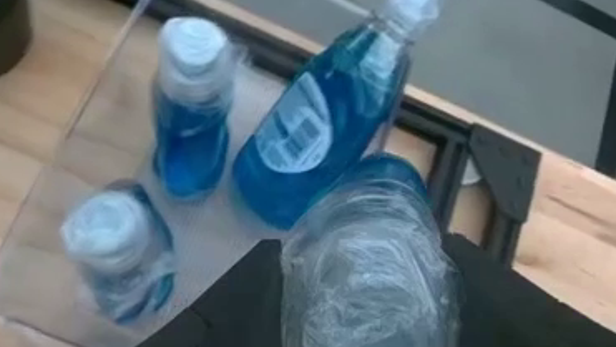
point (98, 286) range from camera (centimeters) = 23.2
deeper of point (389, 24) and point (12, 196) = point (12, 196)
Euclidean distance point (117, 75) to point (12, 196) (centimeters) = 10.9
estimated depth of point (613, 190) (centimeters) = 45.0
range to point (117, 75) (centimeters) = 38.6
